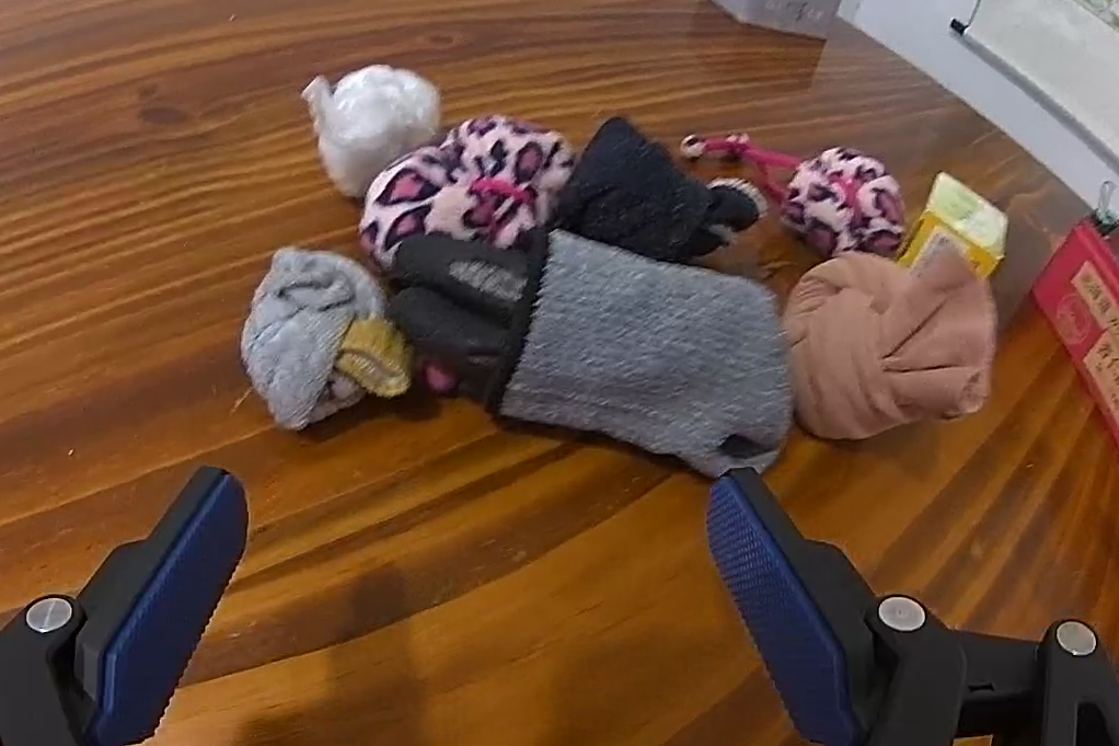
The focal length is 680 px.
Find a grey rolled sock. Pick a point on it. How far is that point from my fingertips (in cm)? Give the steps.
Where the fingertips would meet: at (473, 467), depth ≈ 13.1 cm
Grey rolled sock: at (312, 333), depth ≈ 17.5 cm
Ahead = object depth - fingertip depth = 17.5 - 13.1 = 4.4 cm
Right of the fingertips ≈ -4.3 cm
Down from the fingertips ≈ -2.4 cm
Distance = √(ahead² + right² + down²) = √(4.4² + (-4.3)² + (-2.4)²) = 6.6 cm
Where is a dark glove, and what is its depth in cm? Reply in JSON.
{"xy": [641, 191], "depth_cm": 22.3}
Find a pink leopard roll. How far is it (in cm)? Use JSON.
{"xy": [454, 191], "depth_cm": 21.8}
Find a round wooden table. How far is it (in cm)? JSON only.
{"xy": [27, 180], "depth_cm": 25.3}
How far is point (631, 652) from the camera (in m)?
0.152
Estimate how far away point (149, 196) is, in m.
0.254
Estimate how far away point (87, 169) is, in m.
0.263
